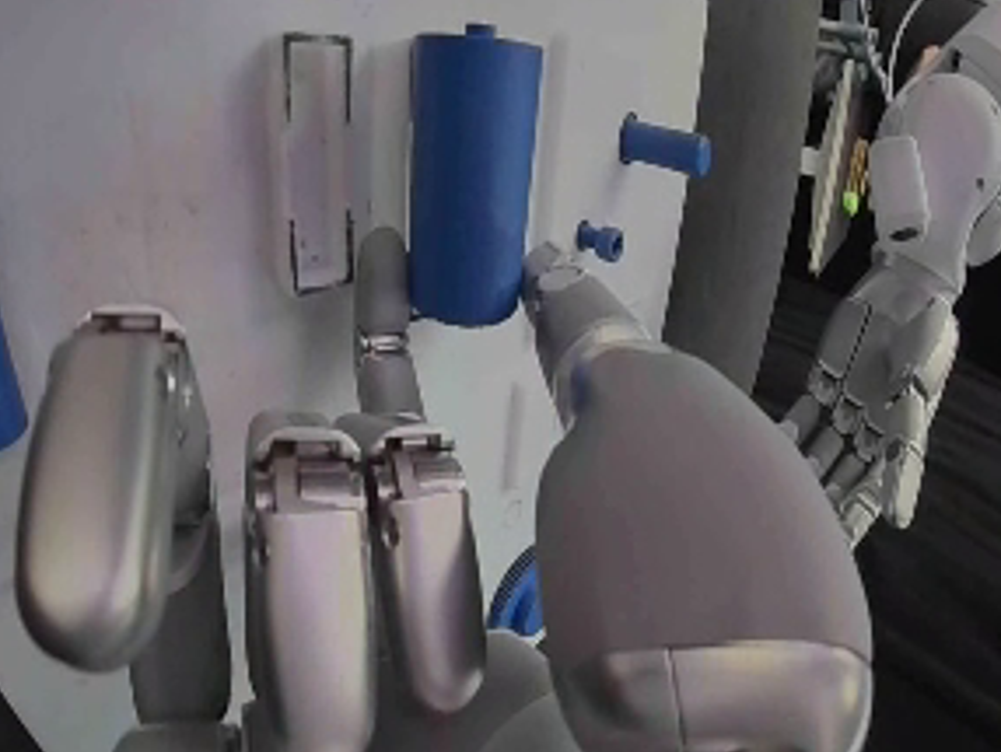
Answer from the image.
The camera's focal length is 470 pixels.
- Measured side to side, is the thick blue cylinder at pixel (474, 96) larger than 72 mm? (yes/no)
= no
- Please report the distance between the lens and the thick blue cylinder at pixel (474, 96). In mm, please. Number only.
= 106
